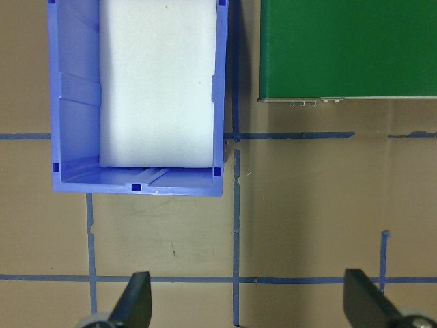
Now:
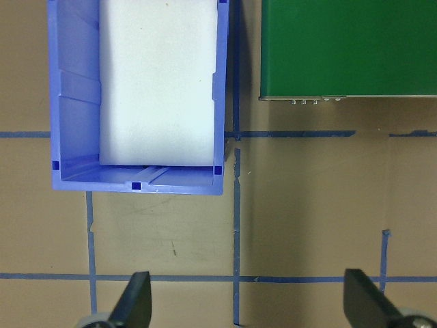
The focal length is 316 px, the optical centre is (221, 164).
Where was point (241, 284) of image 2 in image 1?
[241, 285]
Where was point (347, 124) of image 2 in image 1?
[346, 126]
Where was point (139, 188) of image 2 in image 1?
[139, 189]
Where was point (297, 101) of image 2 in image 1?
[296, 103]
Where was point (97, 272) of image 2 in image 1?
[97, 274]
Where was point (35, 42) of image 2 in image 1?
[36, 45]
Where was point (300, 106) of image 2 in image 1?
[299, 108]
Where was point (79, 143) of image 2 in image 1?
[79, 144]
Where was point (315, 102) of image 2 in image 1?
[314, 103]
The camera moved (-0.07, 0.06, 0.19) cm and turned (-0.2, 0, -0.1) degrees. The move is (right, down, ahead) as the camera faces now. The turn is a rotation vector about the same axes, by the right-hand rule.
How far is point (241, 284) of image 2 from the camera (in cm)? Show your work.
Match in image 1: (241, 285)
Lens distortion: small
With the camera's turn undone = (241, 285) rotated by (0.2, 0, 0.1) degrees = (241, 284)
Disparity in x = 241 - 241 = 0 px, too small to triangulate
Depth by eye: about 52.3 cm
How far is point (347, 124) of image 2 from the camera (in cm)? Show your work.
Match in image 1: (346, 126)
Lens distortion: small
With the camera's turn undone = (346, 126) rotated by (0.2, 0, 0.1) degrees = (346, 125)
Disparity in x = 346 - 347 = -1 px, too small to triangulate
Depth by eye: about 48.6 cm
